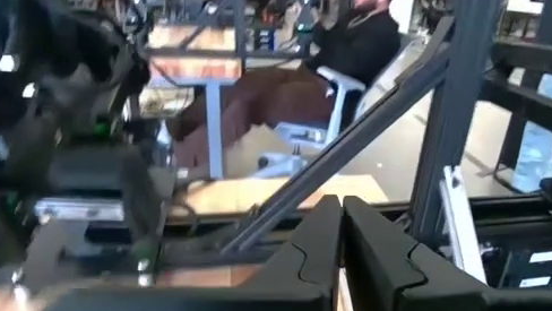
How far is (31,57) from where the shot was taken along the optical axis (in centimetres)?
23.3

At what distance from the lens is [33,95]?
0.772 feet

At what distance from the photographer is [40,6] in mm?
230

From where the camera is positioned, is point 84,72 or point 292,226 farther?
point 292,226

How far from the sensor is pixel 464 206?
0.356 metres

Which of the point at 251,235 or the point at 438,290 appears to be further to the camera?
the point at 251,235

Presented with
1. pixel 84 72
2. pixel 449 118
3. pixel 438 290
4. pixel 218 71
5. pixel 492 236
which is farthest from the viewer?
pixel 218 71

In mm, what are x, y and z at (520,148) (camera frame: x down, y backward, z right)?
(-43, -2186, 1565)

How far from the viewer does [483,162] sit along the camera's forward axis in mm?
2388

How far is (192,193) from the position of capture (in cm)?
51.6

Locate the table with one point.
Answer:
(328, 188)

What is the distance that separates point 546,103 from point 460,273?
52.9 cm

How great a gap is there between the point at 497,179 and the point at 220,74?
6.230 feet

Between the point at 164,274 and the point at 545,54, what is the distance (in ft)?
1.840

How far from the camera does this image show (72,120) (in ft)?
0.920

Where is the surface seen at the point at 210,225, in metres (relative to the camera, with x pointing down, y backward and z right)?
(0.079, -0.420, -0.072)

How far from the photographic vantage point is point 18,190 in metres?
0.220
